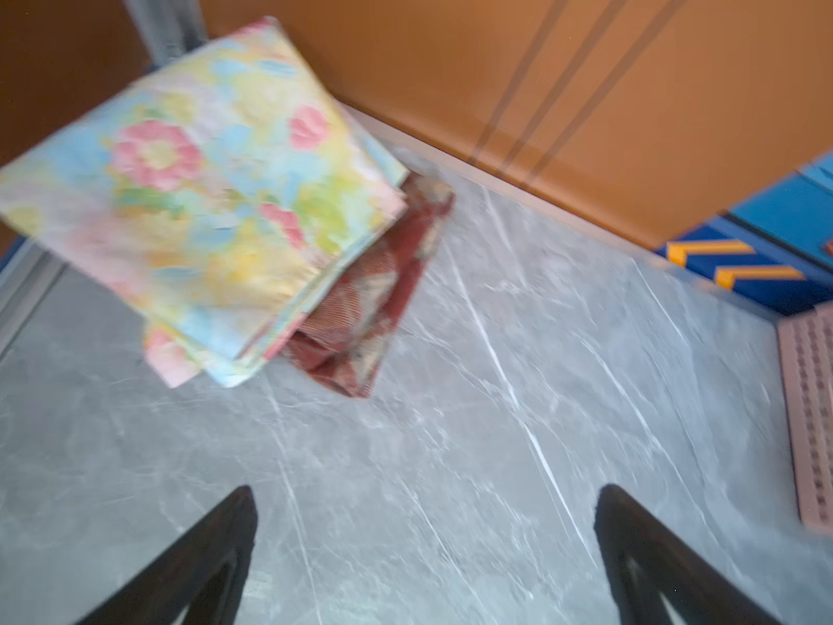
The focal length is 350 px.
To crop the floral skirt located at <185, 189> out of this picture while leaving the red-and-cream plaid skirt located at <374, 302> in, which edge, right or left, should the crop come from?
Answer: left
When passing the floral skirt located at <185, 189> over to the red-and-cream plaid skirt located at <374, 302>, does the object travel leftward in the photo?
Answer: no
